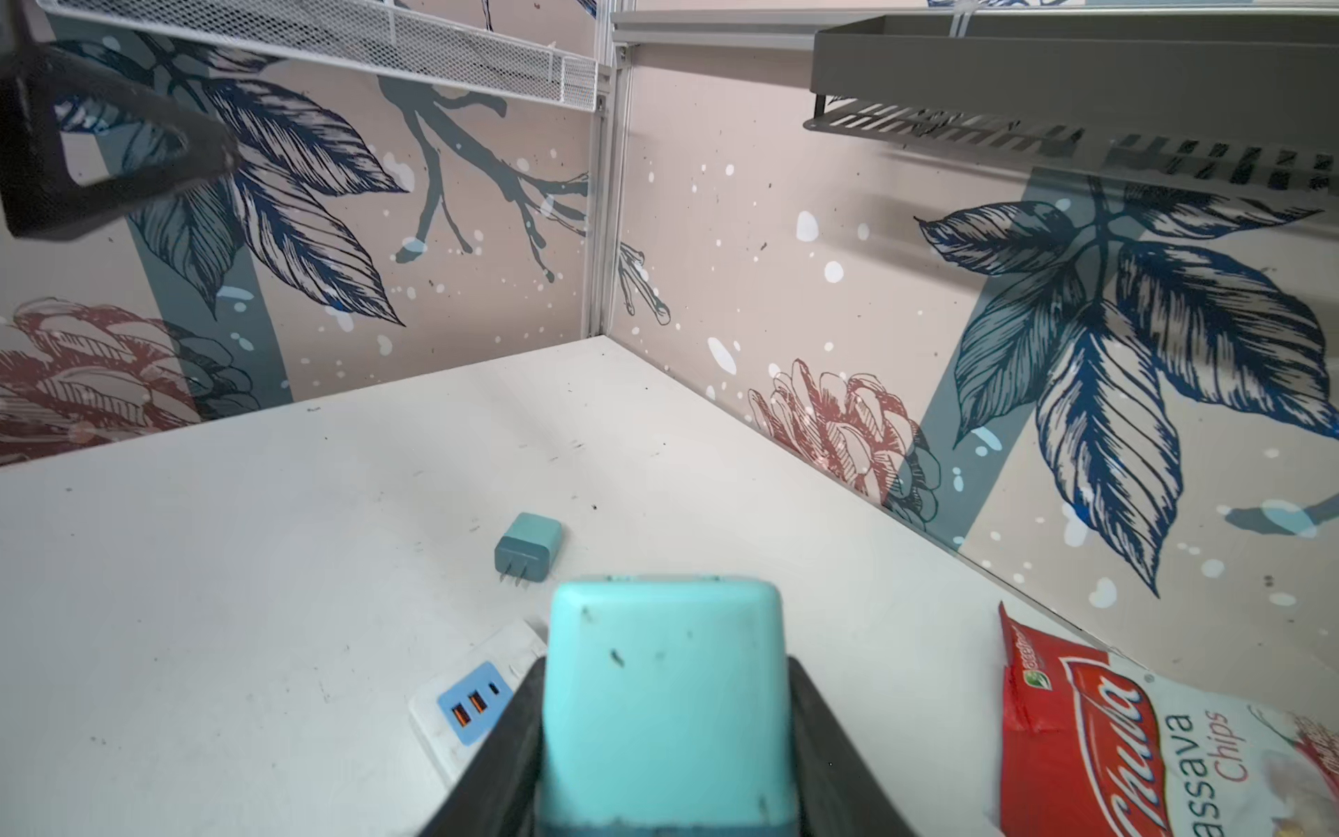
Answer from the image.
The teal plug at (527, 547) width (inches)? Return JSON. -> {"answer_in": 1.8}
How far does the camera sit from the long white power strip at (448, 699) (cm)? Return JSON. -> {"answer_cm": 27.2}
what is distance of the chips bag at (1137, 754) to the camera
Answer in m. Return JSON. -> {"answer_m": 0.303}
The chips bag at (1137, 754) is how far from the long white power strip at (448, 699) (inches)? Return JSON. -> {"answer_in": 17.1}
